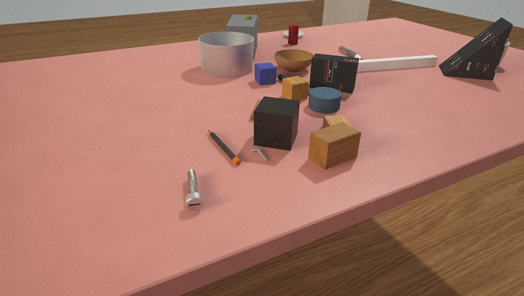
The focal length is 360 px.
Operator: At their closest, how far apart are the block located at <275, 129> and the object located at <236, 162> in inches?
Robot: about 1.5 in
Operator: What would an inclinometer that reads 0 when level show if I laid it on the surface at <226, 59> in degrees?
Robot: about 87°
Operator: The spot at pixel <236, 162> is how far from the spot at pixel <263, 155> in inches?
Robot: about 1.6 in
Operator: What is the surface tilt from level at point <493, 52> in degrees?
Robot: about 90°
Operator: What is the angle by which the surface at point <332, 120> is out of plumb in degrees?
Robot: about 89°
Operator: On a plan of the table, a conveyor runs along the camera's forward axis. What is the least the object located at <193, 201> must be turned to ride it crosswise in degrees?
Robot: about 77°
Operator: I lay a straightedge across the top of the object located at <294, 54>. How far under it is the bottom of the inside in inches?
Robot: about 1.2 in
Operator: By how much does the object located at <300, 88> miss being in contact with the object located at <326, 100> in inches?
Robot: about 0.6 in
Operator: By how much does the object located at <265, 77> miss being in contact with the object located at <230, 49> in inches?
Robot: about 1.2 in
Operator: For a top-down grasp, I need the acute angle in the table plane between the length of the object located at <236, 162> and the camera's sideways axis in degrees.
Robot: about 60°
